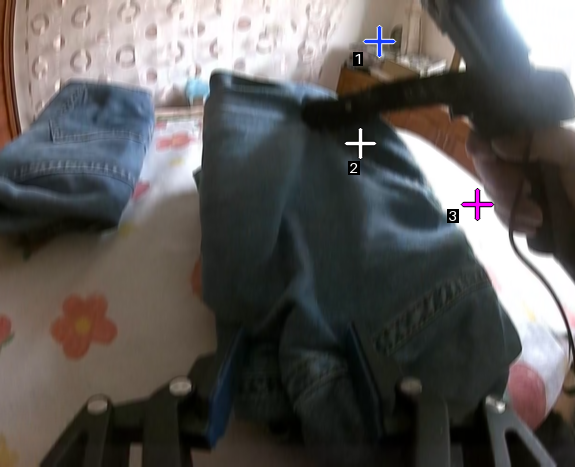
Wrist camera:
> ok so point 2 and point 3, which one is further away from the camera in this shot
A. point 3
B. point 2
A.
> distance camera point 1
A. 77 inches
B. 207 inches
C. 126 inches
A.
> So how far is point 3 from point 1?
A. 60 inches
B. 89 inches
B.
